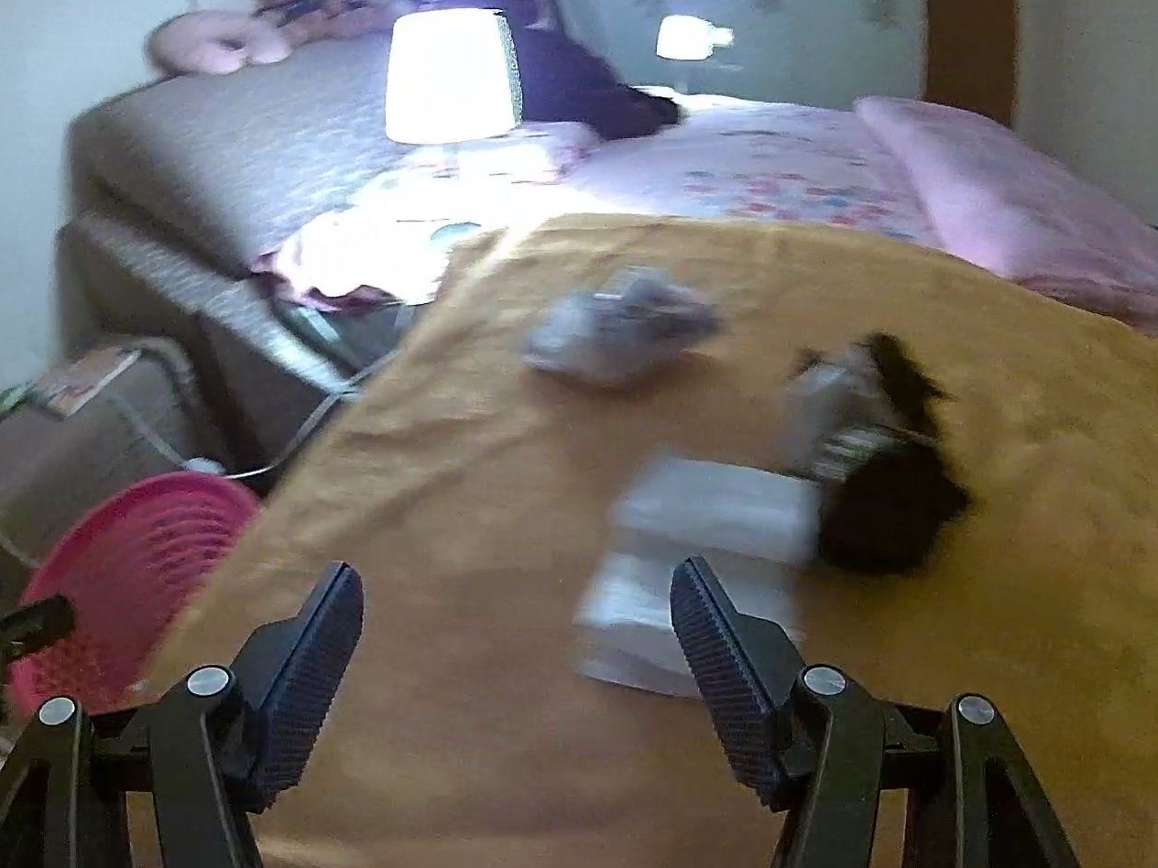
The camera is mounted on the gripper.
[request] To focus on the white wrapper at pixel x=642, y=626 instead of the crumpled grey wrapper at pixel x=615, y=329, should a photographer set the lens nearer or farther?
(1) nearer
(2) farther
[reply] 1
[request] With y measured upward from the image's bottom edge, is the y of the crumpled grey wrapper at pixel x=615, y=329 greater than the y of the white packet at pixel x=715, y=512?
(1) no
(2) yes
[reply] 2
